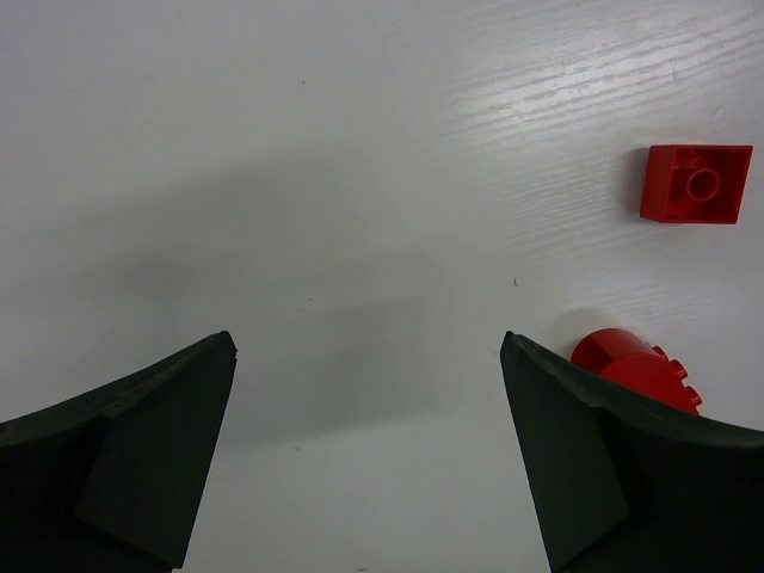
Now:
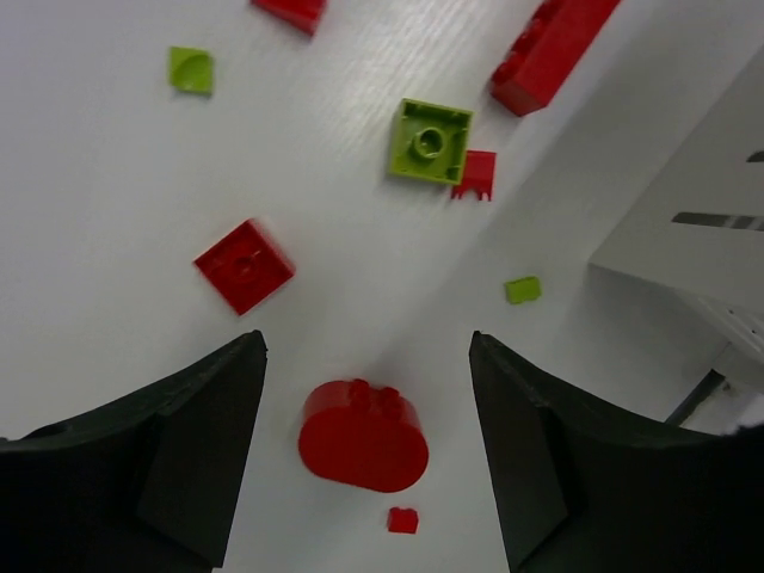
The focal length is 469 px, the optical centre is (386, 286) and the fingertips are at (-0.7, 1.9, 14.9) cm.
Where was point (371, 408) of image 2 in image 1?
[678, 376]
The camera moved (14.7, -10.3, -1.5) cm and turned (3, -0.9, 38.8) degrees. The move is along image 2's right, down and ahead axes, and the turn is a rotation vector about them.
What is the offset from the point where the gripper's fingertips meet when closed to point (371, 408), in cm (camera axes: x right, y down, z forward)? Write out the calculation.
In image 1: (678, 376)
Lens distortion: small
With the camera's turn undone = (678, 376) rotated by (-3, 0.9, -38.8) degrees = (688, 192)
Parallax in x = 688 - 371 = 317 px
Pixels from centre = 688 - 386 = 302 px
Depth = (focal length * move right - pixels from centre * move ahead) / parallax = (469 * 14.7 - 302 * (-1.5)) / 317 = (6894.3 - (-453)) / 317 = 7347.3 / 317 = 23.2 cm
Right of the camera = (x - centre x) * depth / focal length = (371 - 386) * 23.2 / 469 = -0.7 cm
Down from the camera = (y - centre y) * depth / focal length = (408 - 286) * 23.2 / 469 = 6.0 cm
From the fingertips = (right, down, depth) - fingertips = (-0.7, 6.0, 23.2) - (-0.7, 1.9, 14.9) = (0.0, 4.1, 8.3) cm
If I closed now, would that point be between the fingertips? no
